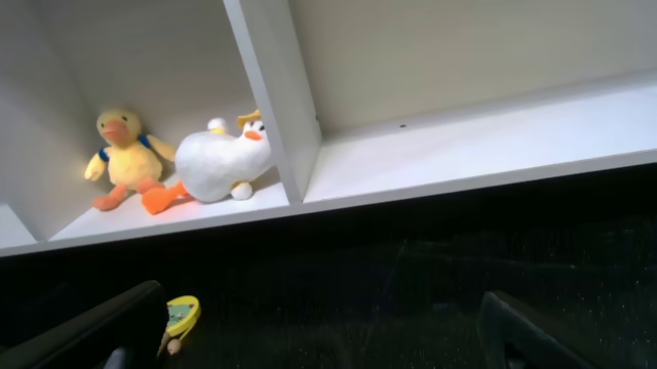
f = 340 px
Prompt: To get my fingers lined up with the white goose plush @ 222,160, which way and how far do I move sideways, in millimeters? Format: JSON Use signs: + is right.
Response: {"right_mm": -111}

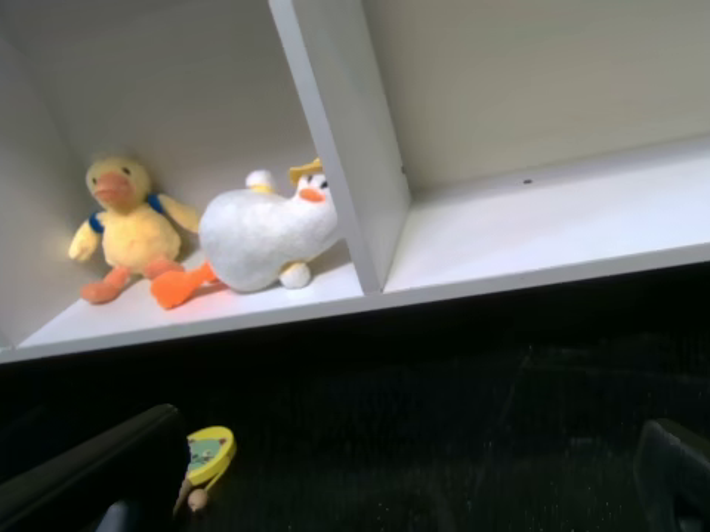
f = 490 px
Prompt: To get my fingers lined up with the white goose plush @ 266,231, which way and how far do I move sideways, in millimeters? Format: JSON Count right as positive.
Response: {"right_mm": -111}

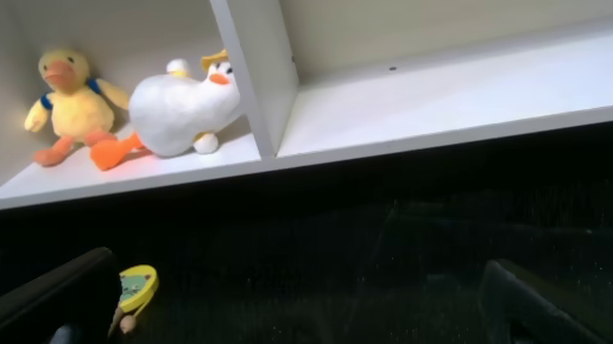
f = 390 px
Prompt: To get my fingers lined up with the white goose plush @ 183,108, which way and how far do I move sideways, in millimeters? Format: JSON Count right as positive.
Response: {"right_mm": -111}

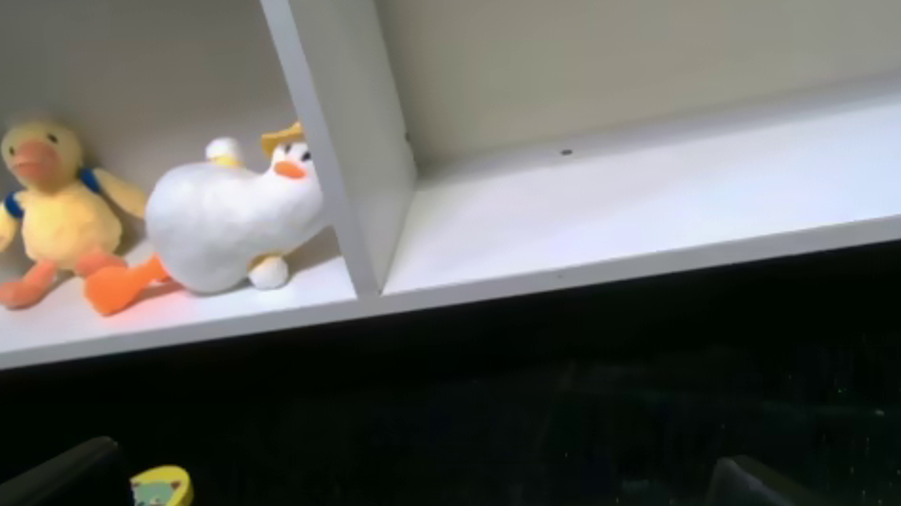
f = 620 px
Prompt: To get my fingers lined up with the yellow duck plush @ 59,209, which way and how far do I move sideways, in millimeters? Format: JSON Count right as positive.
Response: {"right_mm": -266}

